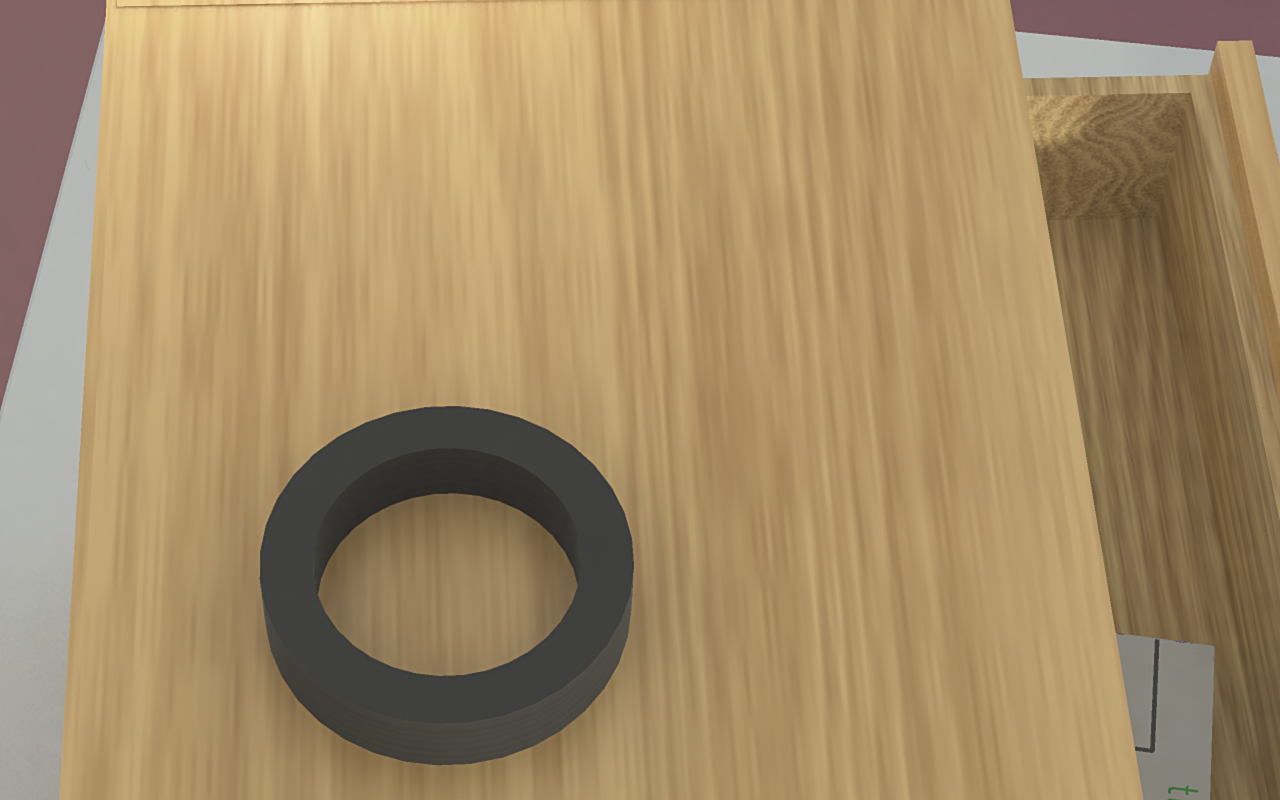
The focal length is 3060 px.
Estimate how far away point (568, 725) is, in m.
0.864
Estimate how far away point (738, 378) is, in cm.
93.5
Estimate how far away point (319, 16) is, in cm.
101.4
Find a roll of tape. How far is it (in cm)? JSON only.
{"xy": [449, 703], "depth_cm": 84.0}
